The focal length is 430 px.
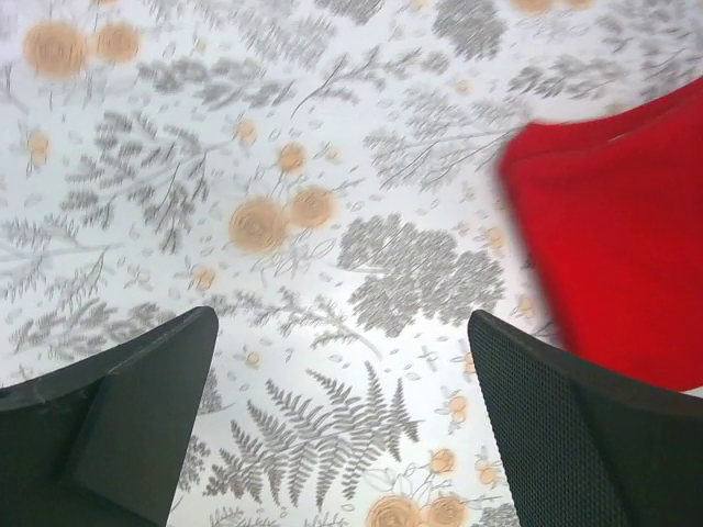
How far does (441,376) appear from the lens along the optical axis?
1.058ft

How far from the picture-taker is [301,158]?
31.3 centimetres

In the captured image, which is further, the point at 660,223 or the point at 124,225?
the point at 660,223

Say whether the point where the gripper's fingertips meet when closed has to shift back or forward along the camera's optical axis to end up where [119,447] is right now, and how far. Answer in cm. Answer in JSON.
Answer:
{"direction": "back", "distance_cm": 6.1}

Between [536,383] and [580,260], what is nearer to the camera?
[536,383]

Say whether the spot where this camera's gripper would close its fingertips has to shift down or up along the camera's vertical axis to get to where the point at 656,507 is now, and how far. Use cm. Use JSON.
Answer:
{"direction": "down", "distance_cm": 1.7}

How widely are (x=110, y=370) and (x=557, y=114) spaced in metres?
0.366

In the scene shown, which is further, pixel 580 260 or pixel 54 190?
pixel 580 260

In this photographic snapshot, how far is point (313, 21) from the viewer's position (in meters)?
0.317

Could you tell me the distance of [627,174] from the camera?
31.0cm

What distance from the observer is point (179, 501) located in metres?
0.294

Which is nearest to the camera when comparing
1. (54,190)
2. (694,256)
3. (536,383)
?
(536,383)

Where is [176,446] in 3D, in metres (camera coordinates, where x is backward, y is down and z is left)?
(-0.117, 0.049, 0.046)

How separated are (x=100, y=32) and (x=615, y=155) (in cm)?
37.3

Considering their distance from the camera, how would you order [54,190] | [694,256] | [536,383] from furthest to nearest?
[694,256] → [54,190] → [536,383]

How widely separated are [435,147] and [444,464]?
23.9 cm

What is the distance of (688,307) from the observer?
0.316 metres

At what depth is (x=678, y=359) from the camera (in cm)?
31.7

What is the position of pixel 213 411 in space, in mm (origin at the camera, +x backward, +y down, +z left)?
(-299, 100, 90)

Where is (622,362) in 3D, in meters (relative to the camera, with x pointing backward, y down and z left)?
(-0.316, 0.071, -0.207)

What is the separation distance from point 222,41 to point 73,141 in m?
0.125

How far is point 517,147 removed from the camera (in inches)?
12.90

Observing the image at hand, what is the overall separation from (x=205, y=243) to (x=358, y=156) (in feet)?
0.416

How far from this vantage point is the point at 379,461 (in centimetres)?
31.4

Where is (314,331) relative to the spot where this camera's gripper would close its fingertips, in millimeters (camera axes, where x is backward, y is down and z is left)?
(-161, 28, 19)

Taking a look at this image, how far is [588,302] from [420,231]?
134 mm

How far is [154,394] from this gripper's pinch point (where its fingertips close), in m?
0.065
